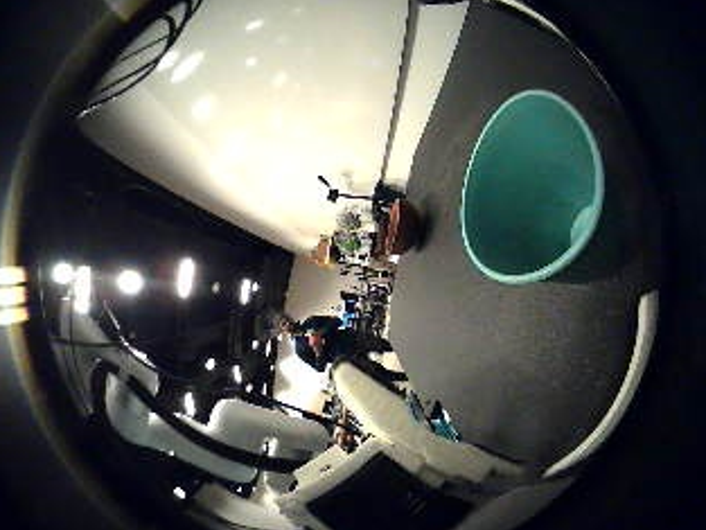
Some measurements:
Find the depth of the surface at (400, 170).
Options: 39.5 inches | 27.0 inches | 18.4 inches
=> 39.5 inches
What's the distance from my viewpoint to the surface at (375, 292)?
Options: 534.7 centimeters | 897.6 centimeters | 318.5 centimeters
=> 534.7 centimeters
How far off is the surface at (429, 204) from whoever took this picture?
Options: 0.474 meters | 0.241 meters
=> 0.474 meters
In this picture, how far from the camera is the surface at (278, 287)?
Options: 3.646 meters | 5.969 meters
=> 5.969 meters
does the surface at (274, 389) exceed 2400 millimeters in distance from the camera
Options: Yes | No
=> Yes
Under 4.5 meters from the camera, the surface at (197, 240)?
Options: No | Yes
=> Yes
